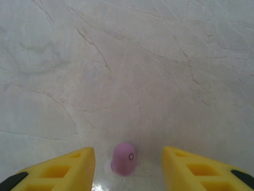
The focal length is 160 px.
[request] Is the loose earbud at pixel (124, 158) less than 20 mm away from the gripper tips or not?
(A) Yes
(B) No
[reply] (A)
